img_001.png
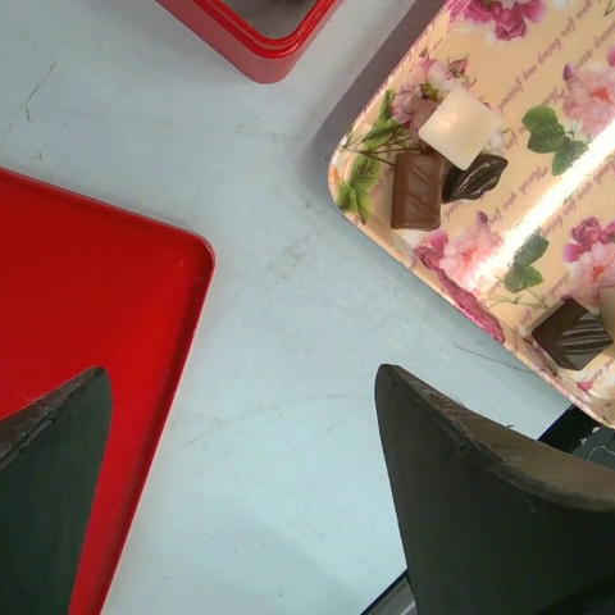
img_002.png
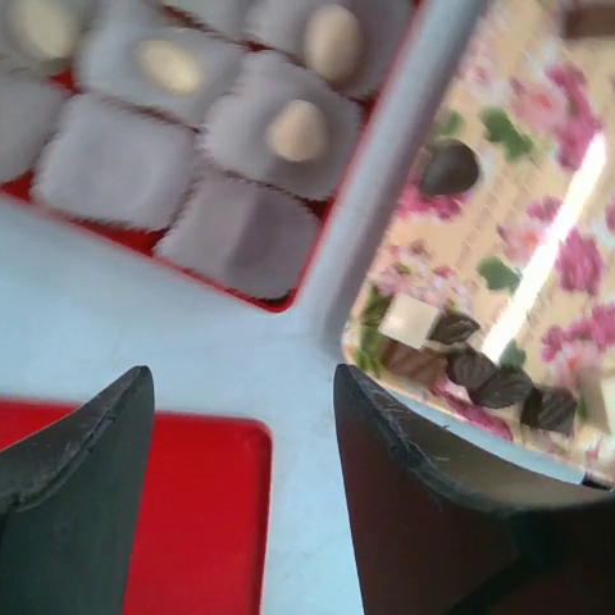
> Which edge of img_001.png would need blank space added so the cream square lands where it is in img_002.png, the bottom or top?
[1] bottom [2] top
2
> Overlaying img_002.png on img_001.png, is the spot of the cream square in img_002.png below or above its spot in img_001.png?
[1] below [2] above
1
